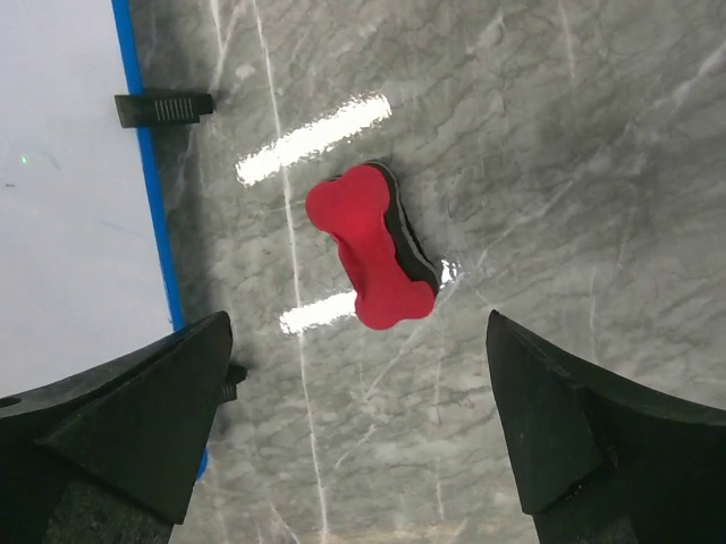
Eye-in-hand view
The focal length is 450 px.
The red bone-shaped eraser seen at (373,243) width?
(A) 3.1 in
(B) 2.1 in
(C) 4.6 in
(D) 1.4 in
D
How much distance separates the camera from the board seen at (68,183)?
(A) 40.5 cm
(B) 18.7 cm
B
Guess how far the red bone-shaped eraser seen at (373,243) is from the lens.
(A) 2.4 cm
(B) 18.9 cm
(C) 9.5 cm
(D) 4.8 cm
B
